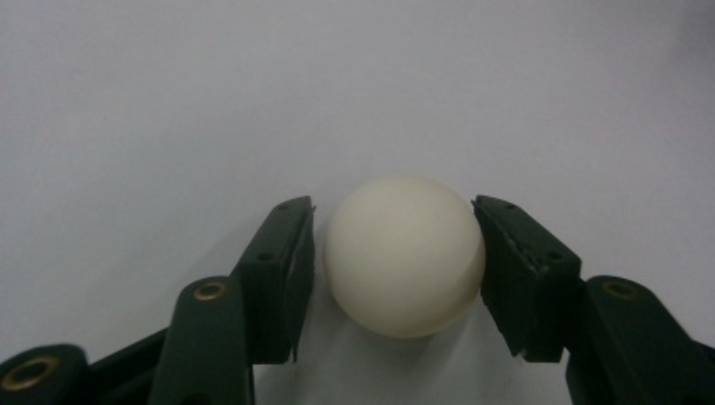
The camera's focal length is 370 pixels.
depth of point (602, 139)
About 0.150 m.

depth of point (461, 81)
About 0.159 m.

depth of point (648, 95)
About 0.167 m.

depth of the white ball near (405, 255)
About 0.069 m.

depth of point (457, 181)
About 0.133 m.

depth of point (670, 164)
About 0.147 m.

